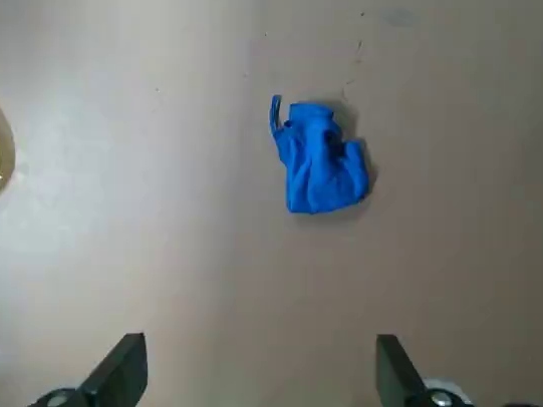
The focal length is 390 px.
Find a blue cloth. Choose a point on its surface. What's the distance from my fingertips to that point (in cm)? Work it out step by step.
Where the fingertips would meet: pixel (264, 338), depth ≈ 15.6 cm
Blue cloth: pixel (327, 177), depth ≈ 48.7 cm
Ahead = object depth − fingertip depth = 48.7 − 15.6 = 33.1 cm
Right of the fingertips ≈ 6.1 cm
Down from the fingertips ≈ -8.5 cm
Total distance = √(ahead² + right² + down²) = √(33.1² + 6.1² + (-8.5)²) = 34.7 cm
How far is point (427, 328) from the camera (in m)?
0.576
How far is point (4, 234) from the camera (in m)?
0.548
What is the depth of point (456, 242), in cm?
54.3
